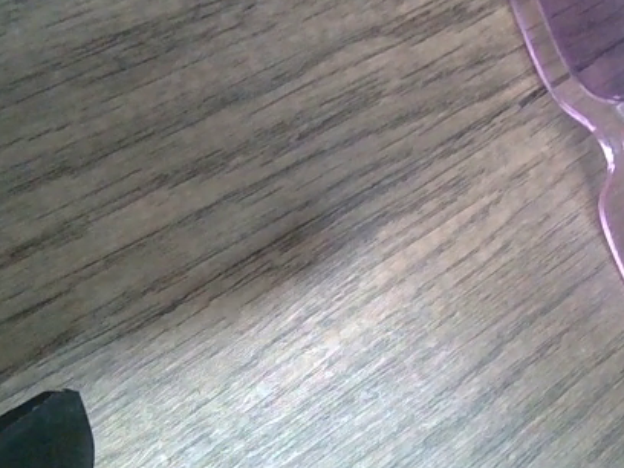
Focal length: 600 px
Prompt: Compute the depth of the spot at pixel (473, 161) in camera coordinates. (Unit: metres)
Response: roughly 0.146 m

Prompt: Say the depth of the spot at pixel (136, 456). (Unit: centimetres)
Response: roughly 12.7 cm

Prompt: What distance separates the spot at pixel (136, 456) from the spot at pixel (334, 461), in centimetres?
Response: roughly 4.4 cm

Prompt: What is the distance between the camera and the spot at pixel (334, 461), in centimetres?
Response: roughly 14.2 cm

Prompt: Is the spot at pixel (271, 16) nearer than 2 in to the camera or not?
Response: no

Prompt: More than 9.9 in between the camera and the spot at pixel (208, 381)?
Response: no

